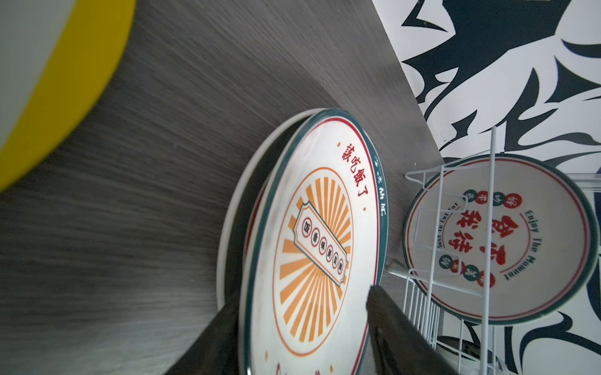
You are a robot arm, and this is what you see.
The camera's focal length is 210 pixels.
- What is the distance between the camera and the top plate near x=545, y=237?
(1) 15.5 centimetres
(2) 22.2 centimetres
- 2
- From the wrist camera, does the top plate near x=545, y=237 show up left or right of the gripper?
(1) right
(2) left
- 1
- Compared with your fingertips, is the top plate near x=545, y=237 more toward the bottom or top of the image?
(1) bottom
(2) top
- 2
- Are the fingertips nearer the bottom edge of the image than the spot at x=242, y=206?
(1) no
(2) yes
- 2
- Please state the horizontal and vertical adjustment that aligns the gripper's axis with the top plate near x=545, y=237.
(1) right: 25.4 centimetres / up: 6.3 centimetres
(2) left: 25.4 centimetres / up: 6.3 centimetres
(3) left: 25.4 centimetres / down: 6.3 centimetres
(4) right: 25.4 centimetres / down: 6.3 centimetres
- 4
